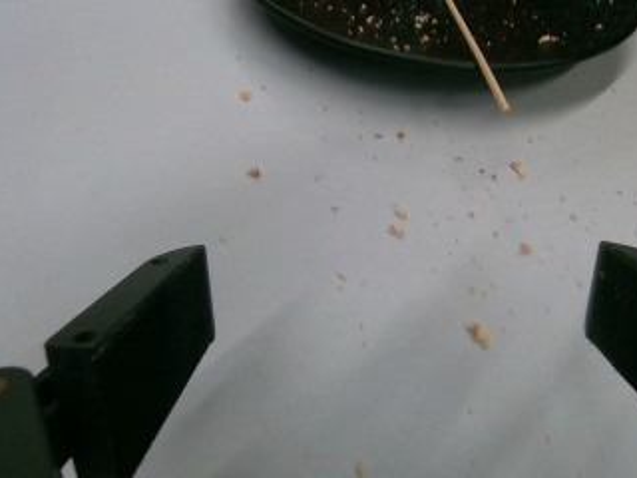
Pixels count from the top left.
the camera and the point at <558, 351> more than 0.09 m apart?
Yes

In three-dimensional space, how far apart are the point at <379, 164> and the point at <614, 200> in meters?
~0.09 m

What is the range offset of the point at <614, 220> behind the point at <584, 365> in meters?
~0.03 m

